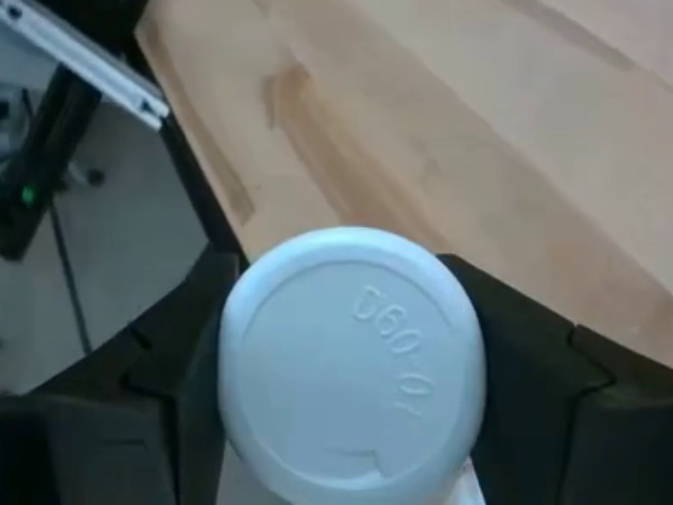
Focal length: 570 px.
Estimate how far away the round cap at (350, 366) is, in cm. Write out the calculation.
Physical span: about 3.8 cm
Opposite edges: (221, 366), (483, 366)
Apparent span = 483 - 221 = 262 px
Depth = focal length * physical span / apparent span = 570 * 3.8 / 262 = 8.3 cm
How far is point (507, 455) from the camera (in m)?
0.076
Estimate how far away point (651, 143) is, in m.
0.176
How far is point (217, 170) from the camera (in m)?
0.348
